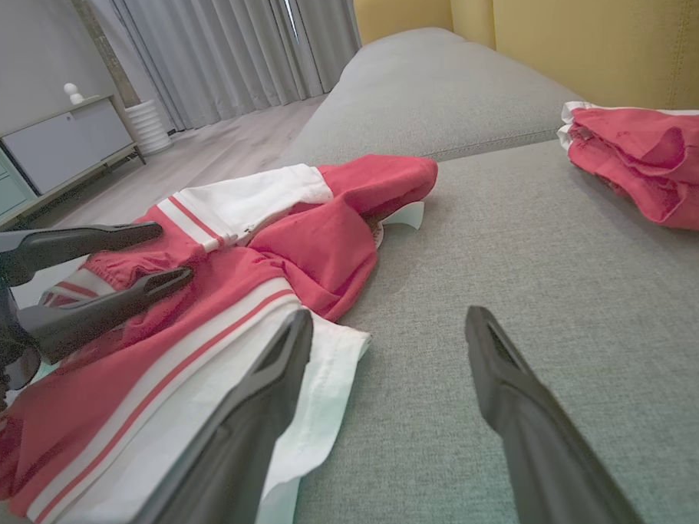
Operator: Figure out whether the spot at pixel column 349, row 12 or the spot at pixel column 20, row 85 is nearer the camera. Reply in plain English.
Robot: In the comparison between the spot at pixel column 20, row 85 and the spot at pixel column 349, row 12, the closer to the camera is the spot at pixel column 20, row 85.
Operator: I'd like the distance from the camera to the spot at pixel column 254, row 387. Reply in plain English.
Robot: Measured from the camera, the spot at pixel column 254, row 387 is 8.1 cm away.
Operator: Which is nearer to us in this shot, the spot at pixel column 392, row 509 or the spot at pixel column 498, row 314? Reply in plain English.
Robot: In this photo, of the spot at pixel column 392, row 509 and the spot at pixel column 498, row 314, the one closer to the camera is the spot at pixel column 392, row 509.
Operator: What's the camera's distance to the spot at pixel column 666, row 64? Reply in plain English.
Robot: The depth of the spot at pixel column 666, row 64 is 45.0 cm.
Operator: how far away is the spot at pixel column 332, row 69 from the camera in this shot
Reply in plain English.
Robot: Along the camera's viewing axis, the spot at pixel column 332, row 69 is 346.0 cm out.
